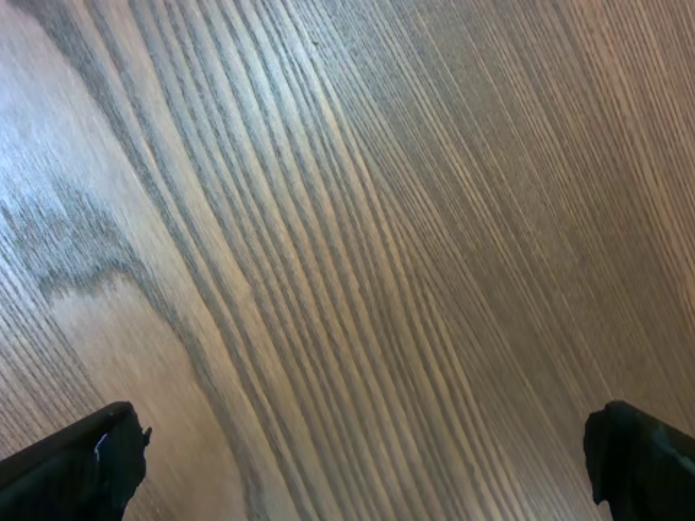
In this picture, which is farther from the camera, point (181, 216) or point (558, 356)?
point (558, 356)

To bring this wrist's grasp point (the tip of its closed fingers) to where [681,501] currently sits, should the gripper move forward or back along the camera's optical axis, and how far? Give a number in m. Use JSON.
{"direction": "back", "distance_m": 0.028}

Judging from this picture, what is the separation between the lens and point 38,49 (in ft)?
0.65

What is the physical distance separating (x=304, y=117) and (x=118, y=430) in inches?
6.09

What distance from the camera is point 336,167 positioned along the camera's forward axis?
212mm

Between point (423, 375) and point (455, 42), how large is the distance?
0.16 metres

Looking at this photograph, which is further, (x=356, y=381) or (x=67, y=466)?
(x=356, y=381)

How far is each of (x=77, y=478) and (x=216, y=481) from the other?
0.508 ft

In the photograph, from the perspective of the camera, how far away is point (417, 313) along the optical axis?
220mm

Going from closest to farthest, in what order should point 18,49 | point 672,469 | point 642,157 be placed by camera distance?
point 672,469 < point 18,49 < point 642,157

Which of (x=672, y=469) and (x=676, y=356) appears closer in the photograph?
(x=672, y=469)

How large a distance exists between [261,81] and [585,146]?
15.6 cm

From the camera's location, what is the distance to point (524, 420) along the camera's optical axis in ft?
0.75

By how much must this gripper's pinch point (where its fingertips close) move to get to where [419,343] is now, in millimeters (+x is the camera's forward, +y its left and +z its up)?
(127, -30, -5)

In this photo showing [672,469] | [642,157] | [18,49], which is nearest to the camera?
[672,469]

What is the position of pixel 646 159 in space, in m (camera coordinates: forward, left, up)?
(0.227, -0.150, 0.051)

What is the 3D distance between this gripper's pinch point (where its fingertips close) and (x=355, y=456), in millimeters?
141

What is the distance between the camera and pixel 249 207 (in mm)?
210

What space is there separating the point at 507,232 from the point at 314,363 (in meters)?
0.11

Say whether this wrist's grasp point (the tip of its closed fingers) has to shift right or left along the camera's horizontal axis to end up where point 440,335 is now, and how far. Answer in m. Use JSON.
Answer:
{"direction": "right", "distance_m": 0.040}

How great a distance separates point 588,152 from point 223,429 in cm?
21.7

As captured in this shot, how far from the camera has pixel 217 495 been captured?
21.8cm

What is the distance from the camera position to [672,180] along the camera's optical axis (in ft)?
0.75

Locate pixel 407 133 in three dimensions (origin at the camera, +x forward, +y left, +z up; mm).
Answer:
(214, -28, 58)

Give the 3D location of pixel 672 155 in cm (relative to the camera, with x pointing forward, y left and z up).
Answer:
(22.8, -16.5, 5.3)

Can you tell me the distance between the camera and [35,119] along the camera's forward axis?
19.9 centimetres

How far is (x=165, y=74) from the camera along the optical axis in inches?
7.97
